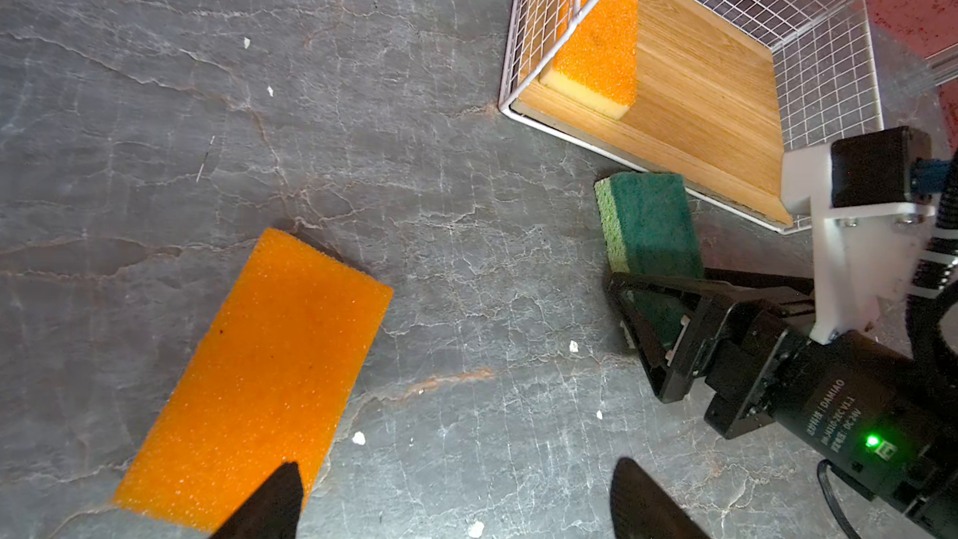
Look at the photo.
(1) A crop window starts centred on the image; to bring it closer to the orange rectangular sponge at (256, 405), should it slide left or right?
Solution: Left
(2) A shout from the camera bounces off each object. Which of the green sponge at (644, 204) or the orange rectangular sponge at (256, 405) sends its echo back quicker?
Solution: The orange rectangular sponge
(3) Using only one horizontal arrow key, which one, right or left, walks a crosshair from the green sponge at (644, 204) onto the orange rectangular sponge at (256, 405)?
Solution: Left
